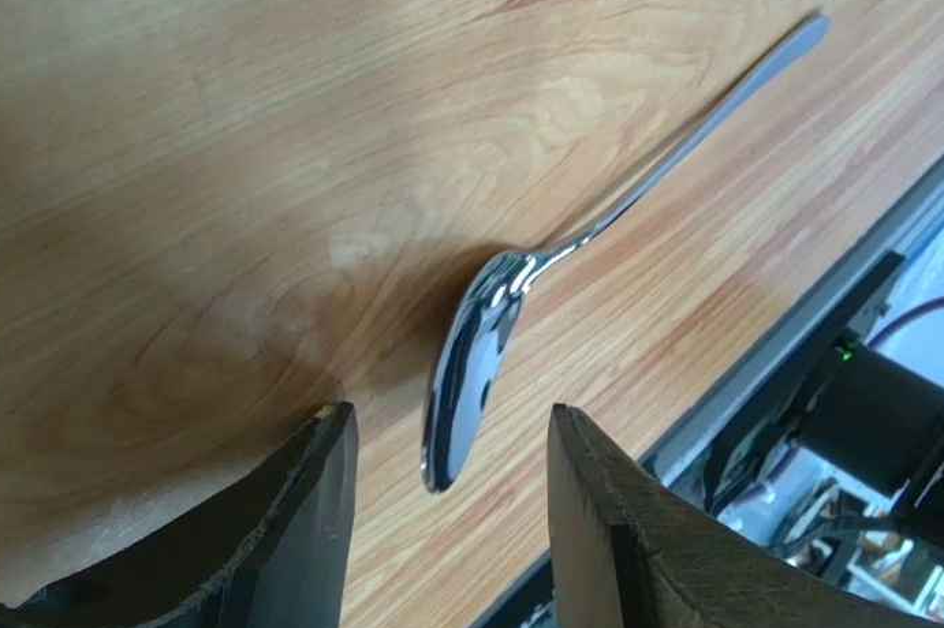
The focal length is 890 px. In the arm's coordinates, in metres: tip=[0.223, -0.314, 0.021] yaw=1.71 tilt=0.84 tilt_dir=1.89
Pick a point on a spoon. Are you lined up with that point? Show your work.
Spoon: at (487, 311)
Spot straight below the gripper: (382, 381)
Offset right in the picture ≈ 0.019 m
Offset up in the picture ≈ 0.007 m
Picture right, in the arm's axes = (cos(yaw), sin(yaw)) = (cos(1.71), sin(1.71)) = (-0.139, 0.990)
Picture up, in the arm's axes = (-sin(yaw), cos(yaw)) = (-0.990, -0.139)
Move = offset right · picture right + offset up · picture up = 0.019 · (-0.139, 0.990) + 0.007 · (-0.990, -0.139) = (-0.010, 0.018) m
Target = tip + move = (0.223, -0.314) + (-0.010, 0.018) = (0.213, -0.296) m
Distance to move = √((-0.010)² + 0.018²) = 0.021 m
Lined up (within 0.02 m)? 0.021 ≥ 0.02, so no
